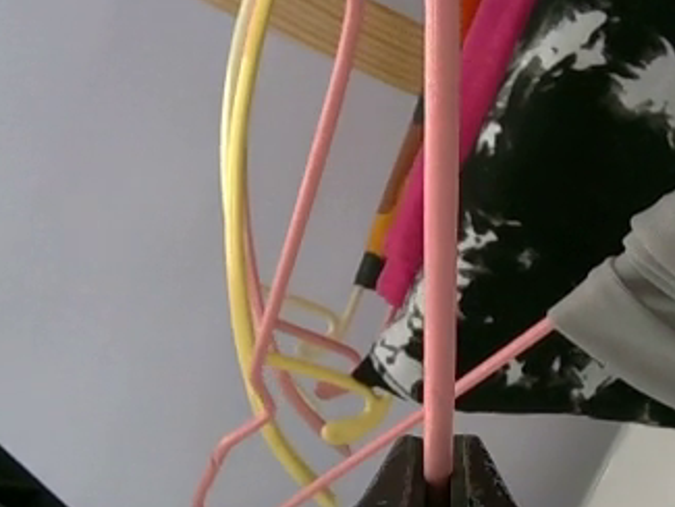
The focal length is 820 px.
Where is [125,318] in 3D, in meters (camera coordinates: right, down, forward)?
(-0.182, 0.059, 0.741)

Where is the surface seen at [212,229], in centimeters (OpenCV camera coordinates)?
(-10.5, -1.9, 73.5)

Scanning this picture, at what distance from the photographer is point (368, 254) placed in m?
0.458

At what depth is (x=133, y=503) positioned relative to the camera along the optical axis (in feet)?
2.552

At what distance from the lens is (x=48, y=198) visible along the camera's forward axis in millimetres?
710

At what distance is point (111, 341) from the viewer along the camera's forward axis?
0.743m

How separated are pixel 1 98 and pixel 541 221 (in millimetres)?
512

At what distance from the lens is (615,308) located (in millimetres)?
246

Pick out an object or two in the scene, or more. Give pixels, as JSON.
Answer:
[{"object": "hanger", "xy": [437, 140]}]

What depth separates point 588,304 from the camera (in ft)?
0.813

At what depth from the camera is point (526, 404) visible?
0.332m

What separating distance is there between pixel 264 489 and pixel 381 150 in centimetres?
34.5

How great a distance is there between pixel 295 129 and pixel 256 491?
347mm

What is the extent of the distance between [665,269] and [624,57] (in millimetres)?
118

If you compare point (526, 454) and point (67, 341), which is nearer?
point (67, 341)

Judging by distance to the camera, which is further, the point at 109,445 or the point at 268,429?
the point at 109,445

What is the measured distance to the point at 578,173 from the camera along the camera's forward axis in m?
0.318

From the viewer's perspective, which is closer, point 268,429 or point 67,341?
point 268,429
